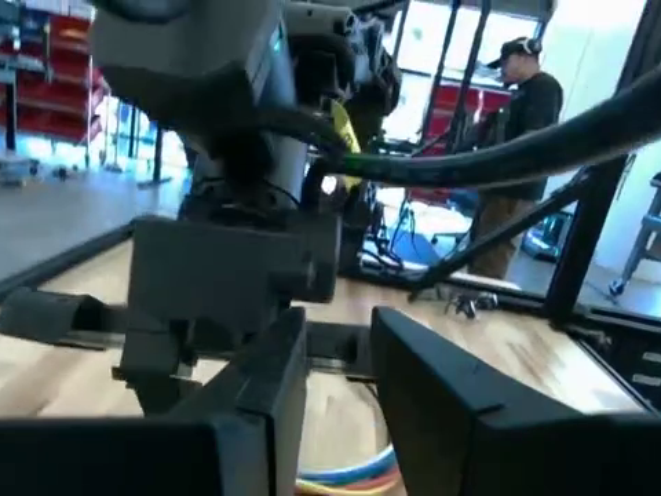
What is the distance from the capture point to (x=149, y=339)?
0.545ft

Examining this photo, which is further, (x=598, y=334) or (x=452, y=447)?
(x=598, y=334)

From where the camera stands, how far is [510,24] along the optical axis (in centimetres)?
368.0

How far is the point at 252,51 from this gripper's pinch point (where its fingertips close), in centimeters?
9.4

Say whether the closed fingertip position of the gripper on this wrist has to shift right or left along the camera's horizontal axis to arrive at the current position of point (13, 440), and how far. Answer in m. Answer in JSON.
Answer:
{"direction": "left", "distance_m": 0.029}

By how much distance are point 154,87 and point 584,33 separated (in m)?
4.28

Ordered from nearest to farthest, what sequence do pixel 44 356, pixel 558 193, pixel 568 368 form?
pixel 44 356, pixel 568 368, pixel 558 193

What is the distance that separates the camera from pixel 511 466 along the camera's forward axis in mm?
50

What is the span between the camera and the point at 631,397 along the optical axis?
1.797 feet

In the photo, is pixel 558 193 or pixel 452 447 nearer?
pixel 452 447

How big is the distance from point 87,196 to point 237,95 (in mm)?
4119

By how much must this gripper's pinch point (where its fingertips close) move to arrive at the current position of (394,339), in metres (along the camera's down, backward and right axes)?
(-0.002, 0.022, 0.009)

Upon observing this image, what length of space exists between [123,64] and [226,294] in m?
0.08

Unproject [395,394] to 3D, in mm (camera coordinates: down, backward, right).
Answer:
(29, -88, 13)

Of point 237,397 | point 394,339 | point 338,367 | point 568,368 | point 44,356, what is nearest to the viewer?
point 237,397

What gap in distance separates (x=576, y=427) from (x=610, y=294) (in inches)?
154.52

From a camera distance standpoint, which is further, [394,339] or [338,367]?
[338,367]

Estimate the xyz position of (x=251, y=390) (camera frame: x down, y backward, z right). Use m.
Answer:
(0.021, -0.064, -0.012)

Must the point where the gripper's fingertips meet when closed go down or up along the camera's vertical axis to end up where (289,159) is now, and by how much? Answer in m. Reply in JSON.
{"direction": "up", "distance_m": 0.059}

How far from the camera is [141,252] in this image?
0.14m

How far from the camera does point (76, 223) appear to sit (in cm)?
301.6

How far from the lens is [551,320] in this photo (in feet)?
2.43

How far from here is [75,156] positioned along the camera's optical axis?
4.33 m

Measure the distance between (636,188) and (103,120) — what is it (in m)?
4.79

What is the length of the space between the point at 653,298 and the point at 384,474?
150.03 inches

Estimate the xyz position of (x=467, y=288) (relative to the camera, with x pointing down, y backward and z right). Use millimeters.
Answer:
(67, -751, 225)

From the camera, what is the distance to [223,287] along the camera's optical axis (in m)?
0.14
